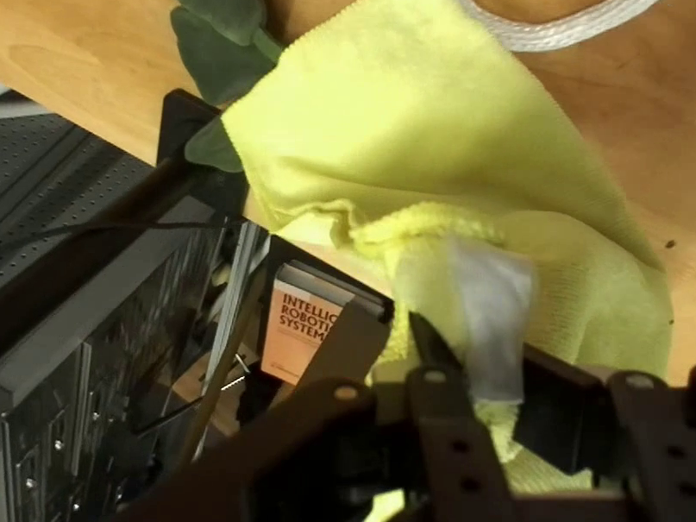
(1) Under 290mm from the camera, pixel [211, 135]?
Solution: no
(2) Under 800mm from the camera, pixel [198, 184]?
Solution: yes
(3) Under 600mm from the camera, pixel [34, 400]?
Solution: no
